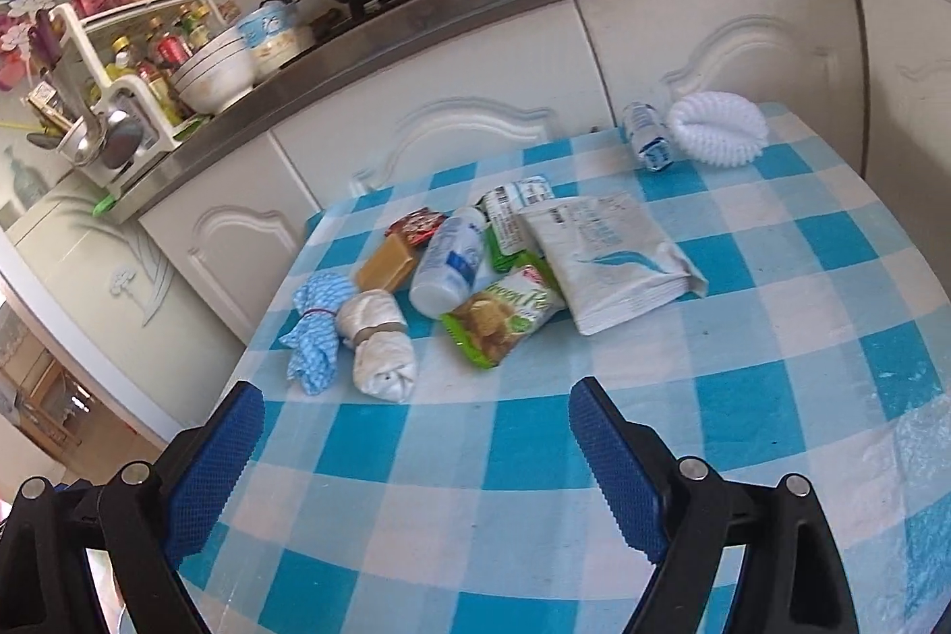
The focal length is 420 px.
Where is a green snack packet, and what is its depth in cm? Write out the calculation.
Location: (501, 318)
Edges: (460, 348), (552, 278)
Size in the image = √((552 - 460)² + (348 - 278)²) = 116 px
Actual size ≈ 7.4 cm
Depth = focal length × actual size / size in the image = 420 × 7.4 / 116 = 26.8 cm
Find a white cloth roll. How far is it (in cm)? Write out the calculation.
Location: (380, 345)
Edges: (354, 355), (410, 337)
Size in the image = √((410 - 354)² + (355 - 337)²) = 59 px
Actual size ≈ 3.9 cm
Depth = focal length × actual size / size in the image = 420 × 3.9 / 59 = 27.8 cm
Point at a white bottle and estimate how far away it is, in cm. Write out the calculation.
Location: (450, 261)
Edges: (427, 250), (475, 274)
Size in the image = √((475 - 427)² + (274 - 250)²) = 54 px
Actual size ≈ 3.9 cm
Depth = focal length × actual size / size in the image = 420 × 3.9 / 54 = 30.3 cm
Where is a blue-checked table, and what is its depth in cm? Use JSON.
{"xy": [485, 500], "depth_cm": 18.5}
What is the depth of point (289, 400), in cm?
30.5
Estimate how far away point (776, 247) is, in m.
0.203
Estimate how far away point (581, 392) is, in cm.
10.4
